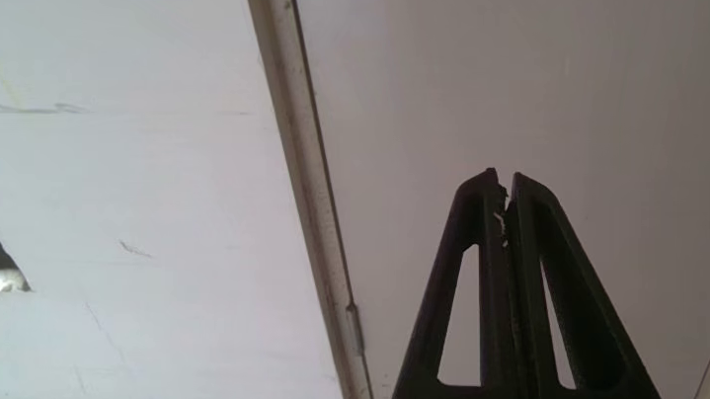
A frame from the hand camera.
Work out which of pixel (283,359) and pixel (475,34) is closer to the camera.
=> pixel (475,34)
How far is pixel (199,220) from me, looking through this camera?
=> ~0.792 metres
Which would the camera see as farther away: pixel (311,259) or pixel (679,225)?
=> pixel (311,259)
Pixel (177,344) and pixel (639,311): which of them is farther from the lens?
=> pixel (177,344)
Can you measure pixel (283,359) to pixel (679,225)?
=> ~0.571 metres
